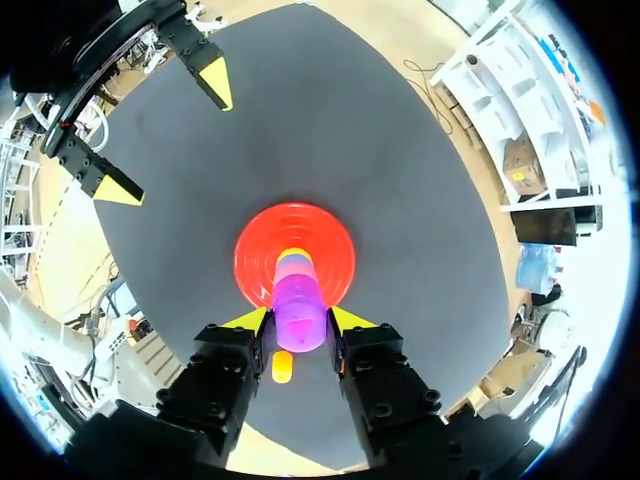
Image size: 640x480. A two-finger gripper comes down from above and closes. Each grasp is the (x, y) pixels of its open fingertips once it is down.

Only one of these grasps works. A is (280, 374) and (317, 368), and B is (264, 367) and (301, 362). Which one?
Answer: B

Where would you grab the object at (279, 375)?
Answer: [[266, 363], [298, 365]]

